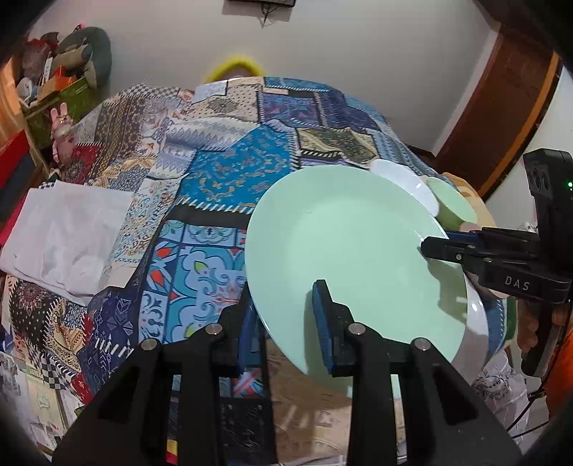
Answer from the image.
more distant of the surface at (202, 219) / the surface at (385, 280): the surface at (202, 219)
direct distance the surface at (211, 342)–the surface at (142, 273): 18.7 cm
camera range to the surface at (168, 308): 18.6 cm
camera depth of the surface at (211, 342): 6.9 cm
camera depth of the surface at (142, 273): 20.1 cm
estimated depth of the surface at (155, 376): 5.0 cm
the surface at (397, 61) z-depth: 114.7 cm
